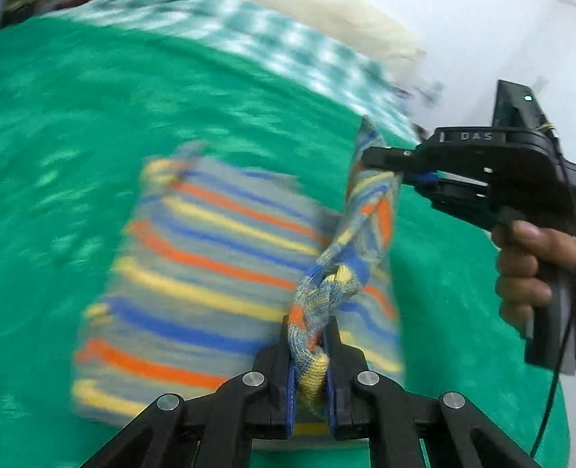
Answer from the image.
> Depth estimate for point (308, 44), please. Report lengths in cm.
Roughly 108.0 cm.
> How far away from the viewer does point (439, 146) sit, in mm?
Estimated at 167 mm.
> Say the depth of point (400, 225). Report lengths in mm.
Close to 434 mm.
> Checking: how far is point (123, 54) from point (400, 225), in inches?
I'd say 25.8 in.
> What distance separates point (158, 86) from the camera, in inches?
I'd say 14.9 in.
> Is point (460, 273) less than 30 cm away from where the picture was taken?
no
